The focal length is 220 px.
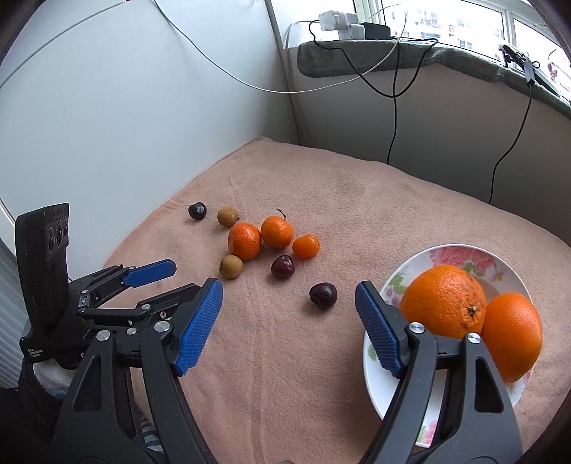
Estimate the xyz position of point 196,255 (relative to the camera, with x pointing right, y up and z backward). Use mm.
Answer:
(-117, -39, -266)

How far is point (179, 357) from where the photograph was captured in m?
0.06

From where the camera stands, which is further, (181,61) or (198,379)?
(181,61)

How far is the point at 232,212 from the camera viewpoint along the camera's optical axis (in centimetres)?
28.3

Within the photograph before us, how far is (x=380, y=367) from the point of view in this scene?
0.12m

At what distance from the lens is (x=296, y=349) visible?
0.546 ft

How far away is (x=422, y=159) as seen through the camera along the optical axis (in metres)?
0.37

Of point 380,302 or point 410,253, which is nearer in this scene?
point 380,302

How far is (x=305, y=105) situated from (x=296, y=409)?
0.57m

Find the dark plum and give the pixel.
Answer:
(323, 294)

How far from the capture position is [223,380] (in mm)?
153

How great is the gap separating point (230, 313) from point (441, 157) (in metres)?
0.44

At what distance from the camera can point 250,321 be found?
7.54 inches

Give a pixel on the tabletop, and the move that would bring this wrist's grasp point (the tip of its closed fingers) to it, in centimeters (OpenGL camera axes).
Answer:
(286,375), offset (-0.2, -8.8, -2.2)

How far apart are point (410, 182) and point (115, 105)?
450 millimetres

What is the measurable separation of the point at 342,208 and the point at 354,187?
0.04m

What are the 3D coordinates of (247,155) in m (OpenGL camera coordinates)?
(-0.079, 0.139, -0.417)

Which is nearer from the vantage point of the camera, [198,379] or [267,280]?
[198,379]

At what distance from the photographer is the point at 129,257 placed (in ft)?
0.94
